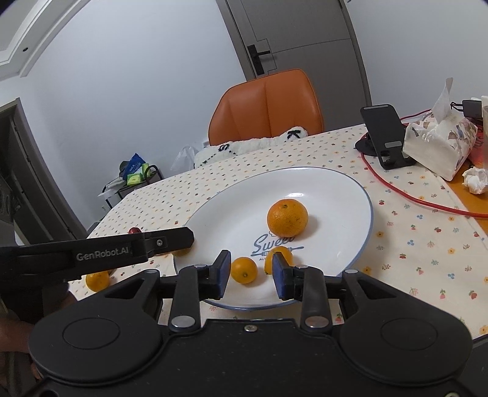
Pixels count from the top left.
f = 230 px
What's the grasp width for the orange at (287,218), in inches? Return JSON.

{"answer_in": 1.7}

How far is the orange at (287,218) from the white plate at (231,221), in inches? Return JSON.

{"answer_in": 3.6}

hey which is further back, the orange at (287,218) or the white plate
Return JSON.

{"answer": "white plate"}

